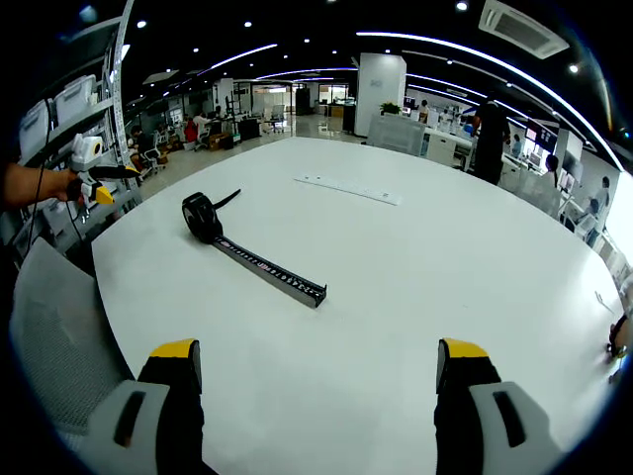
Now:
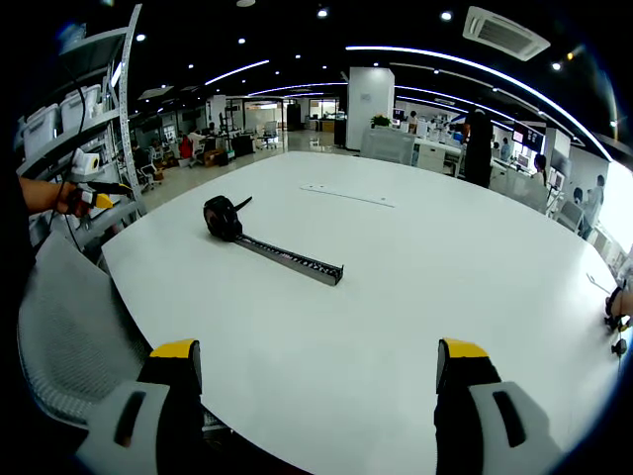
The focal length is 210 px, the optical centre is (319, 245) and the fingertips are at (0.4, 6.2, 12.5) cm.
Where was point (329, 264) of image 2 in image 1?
[311, 281]
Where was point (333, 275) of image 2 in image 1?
[313, 296]
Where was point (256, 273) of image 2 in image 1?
[232, 284]
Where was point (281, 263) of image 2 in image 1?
[258, 275]
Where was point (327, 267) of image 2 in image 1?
[308, 285]
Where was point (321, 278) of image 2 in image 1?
[301, 298]
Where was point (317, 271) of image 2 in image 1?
[297, 289]
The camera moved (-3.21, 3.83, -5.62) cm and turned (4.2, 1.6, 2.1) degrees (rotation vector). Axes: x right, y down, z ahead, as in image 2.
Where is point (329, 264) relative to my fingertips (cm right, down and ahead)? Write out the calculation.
In image 1: (311, 281)
Lens distortion: small
Corrected for the turn = (311, 281) rotated by (-4.2, -1.6, -2.1) degrees = (307, 298)
Parallax in y = 298 - 264 = 34 px
Pixels from centre = 298 - 245 = 53 px
Depth = (focal length × move down - pixels from centre × move ahead) / parallax = (210 × 3.83 - 53 × (-5.62)) / 34 = (804.3 - (-297.86)) / 34 = 1102.16 / 34 = 32.4 cm
Right of the camera = (x - centre x) × depth / focal length = (329 - 319) × 32.4 / 210 = 1.5 cm
Down from the camera = (y - centre y) × depth / focal length = (264 - 245) × 32.4 / 210 = 2.9 cm
Offset = (right, down, depth) - fingertips = (1.5, 2.9, 32.4) - (0.4, 6.2, 12.5) = (1.1, -3.3, 19.9) cm
Between the fingers? no
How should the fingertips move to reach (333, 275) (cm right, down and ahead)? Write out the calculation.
In image 1: (313, 296)
Lens distortion: small
Corrected for the turn = (313, 296) rotated by (-4.2, -1.6, -2.1) degrees = (309, 313)
Parallax in y = 313 - 275 = 38 px
Pixels from centre = 313 - 245 = 68 px
Depth = (focal length × move down - pixels from centre × move ahead) / parallax = (210 × 3.83 - 68 × (-5.62)) / 38 = (804.3 - (-382.16)) / 38 = 1186.46 / 38 = 31.2 cm
Right of the camera = (x - centre x) × depth / focal length = (333 - 319) × 31.2 / 210 = 2.1 cm
Down from the camera = (y - centre y) × depth / focal length = (275 - 245) × 31.2 / 210 = 4.5 cm
Offset = (right, down, depth) - fingertips = (2.1, 4.5, 31.2) - (0.4, 6.2, 12.5) = (1.7, -1.7, 18.7) cm
Between the fingers? no
